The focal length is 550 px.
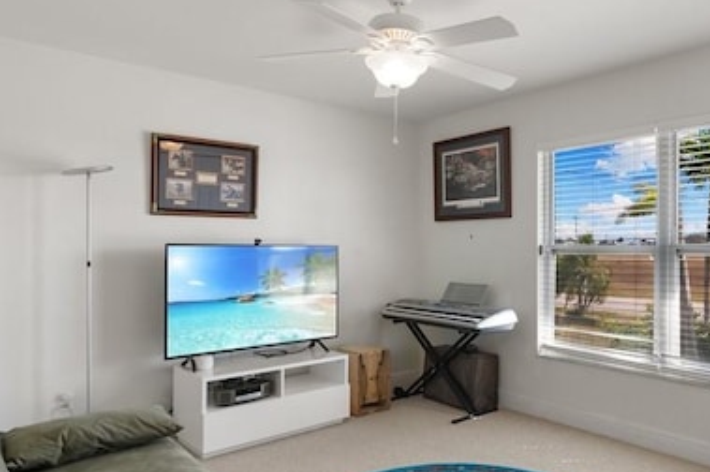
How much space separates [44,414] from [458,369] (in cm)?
273

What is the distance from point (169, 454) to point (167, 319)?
1.48 meters

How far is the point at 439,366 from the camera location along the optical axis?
14.4 feet

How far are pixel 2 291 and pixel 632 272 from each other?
12.5ft

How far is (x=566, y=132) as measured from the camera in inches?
151

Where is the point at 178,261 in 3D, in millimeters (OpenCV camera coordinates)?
(-1064, 165, 3712)

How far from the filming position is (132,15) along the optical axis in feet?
10.2

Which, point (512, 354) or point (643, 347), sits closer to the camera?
point (643, 347)

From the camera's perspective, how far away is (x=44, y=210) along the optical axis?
363 cm

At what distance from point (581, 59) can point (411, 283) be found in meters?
2.57

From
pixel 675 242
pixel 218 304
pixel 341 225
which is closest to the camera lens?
pixel 675 242

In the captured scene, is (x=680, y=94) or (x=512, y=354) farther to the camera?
(x=512, y=354)

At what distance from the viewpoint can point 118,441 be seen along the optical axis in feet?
7.62

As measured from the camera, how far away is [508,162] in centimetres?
426

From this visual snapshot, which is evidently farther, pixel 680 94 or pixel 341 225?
pixel 341 225

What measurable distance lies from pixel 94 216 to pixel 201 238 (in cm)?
65

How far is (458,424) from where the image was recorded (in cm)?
391

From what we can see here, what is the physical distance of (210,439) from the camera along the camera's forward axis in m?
3.54

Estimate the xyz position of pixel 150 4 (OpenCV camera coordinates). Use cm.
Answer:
(-96, -112, 296)

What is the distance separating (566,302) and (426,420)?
1.36 metres

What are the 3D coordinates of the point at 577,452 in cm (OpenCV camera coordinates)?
(138, 134, 321)

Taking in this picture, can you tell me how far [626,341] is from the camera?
3465mm

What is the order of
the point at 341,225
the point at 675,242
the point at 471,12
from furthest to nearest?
the point at 341,225
the point at 675,242
the point at 471,12
